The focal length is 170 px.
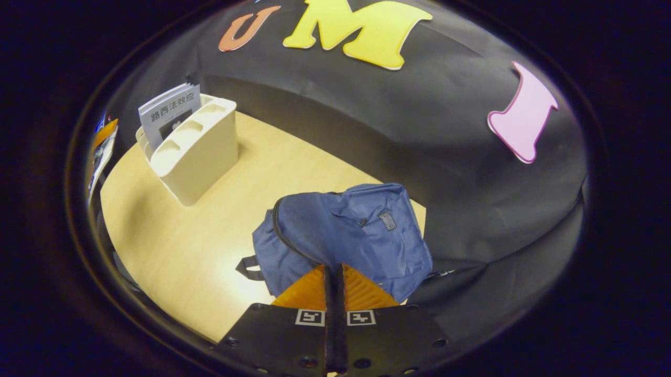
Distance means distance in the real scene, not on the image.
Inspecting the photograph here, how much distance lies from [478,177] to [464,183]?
0.145 feet

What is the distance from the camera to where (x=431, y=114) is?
26.0 centimetres

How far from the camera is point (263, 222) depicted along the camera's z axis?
319mm

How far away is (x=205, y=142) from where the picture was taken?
23.2 cm

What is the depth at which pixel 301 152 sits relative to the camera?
47.1cm

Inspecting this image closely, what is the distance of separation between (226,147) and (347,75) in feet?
1.061

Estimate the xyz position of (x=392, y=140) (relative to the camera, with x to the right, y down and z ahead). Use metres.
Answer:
(0.138, -0.166, 0.350)

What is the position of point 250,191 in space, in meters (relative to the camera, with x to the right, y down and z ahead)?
(-0.186, -0.035, 0.362)

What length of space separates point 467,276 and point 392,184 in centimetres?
54.2

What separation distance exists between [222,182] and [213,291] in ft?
0.923

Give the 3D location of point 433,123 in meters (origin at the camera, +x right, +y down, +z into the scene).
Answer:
(0.207, -0.188, 0.269)

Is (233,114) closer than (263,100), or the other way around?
(233,114)

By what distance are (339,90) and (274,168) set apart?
0.269m

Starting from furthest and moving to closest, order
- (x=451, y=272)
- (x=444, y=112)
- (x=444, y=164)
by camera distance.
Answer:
(x=451, y=272)
(x=444, y=164)
(x=444, y=112)

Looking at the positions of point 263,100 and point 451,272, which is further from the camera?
point 451,272

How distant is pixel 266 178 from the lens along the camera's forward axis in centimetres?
39.2

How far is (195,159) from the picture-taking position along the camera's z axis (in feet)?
0.770

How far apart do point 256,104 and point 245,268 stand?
21.55 inches

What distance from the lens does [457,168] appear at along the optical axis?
1.023 ft

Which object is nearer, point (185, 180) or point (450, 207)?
point (185, 180)

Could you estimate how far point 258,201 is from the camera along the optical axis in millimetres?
355

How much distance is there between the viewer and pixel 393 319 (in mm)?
60

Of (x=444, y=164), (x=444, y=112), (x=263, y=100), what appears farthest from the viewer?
(x=263, y=100)
